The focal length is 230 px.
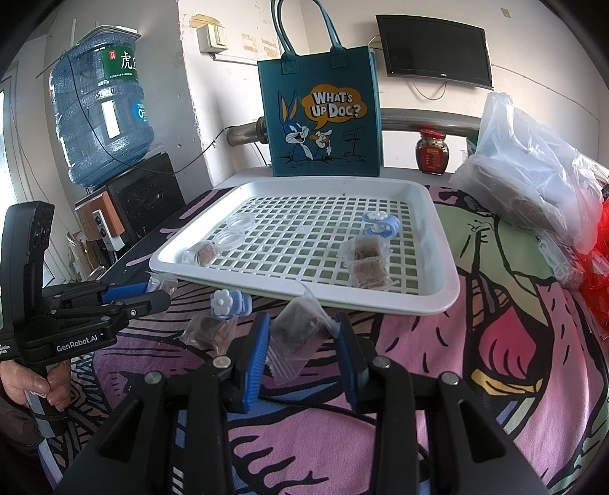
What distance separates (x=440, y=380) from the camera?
62 millimetres

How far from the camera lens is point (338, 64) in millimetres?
355

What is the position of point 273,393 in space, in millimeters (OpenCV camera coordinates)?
(-20, 93, 139)

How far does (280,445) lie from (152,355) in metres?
0.140

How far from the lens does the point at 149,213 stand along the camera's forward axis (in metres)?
0.462

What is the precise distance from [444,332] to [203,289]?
237mm

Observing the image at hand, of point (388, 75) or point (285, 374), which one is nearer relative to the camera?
point (285, 374)

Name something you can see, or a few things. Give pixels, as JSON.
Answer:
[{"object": "water jug", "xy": [101, 110]}]

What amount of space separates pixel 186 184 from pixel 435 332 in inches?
26.11

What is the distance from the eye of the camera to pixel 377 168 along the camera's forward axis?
1.475ft

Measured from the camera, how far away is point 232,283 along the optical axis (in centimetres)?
18.0

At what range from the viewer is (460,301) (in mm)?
171

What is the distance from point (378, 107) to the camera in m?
0.378

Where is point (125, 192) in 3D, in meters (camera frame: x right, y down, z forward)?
(-0.384, -0.141, 0.386)

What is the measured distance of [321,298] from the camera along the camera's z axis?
6.19 inches

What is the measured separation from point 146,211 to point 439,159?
0.679m

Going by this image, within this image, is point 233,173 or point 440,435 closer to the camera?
point 440,435

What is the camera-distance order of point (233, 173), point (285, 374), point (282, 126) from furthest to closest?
point (233, 173) → point (282, 126) → point (285, 374)
